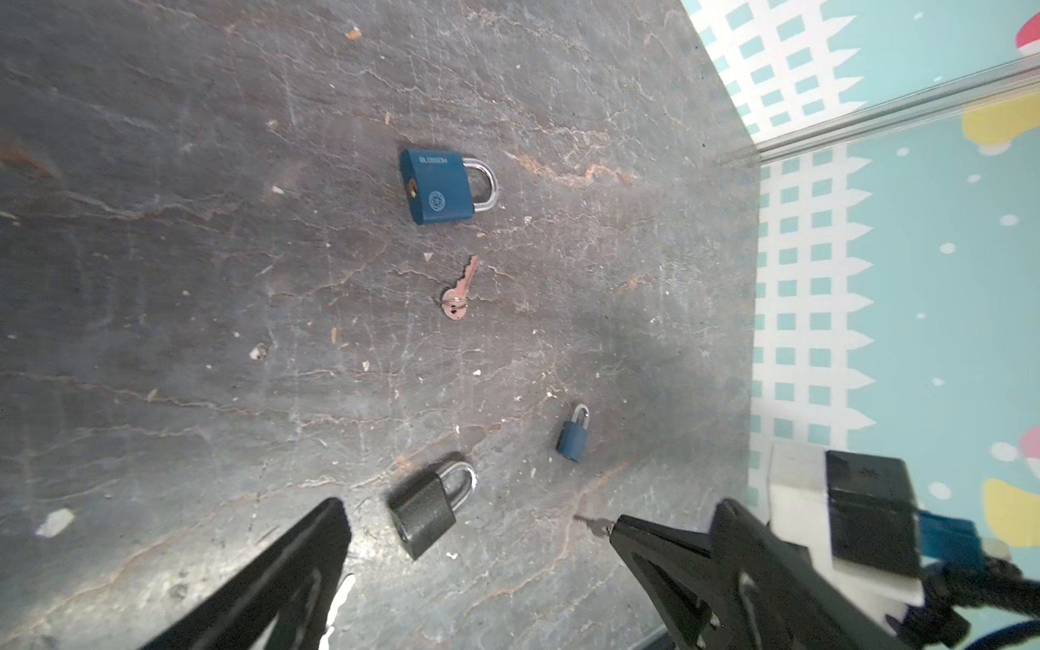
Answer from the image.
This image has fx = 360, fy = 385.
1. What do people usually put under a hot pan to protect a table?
A trivet
2. Can the hand, opened 17 millimetres, get around the dark grey padlock at (427, 515)?
No
3. The length of the dark grey padlock at (427, 515) is what? Use mm.
Roughly 54 millimetres
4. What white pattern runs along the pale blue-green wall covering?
A picket fence
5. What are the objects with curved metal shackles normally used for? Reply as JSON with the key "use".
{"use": "locking things shut"}
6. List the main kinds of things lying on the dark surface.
Padlocks and keys
7. depth from camera for the small blue padlock at (571, 439)
Use mm.
Roughly 286 millimetres
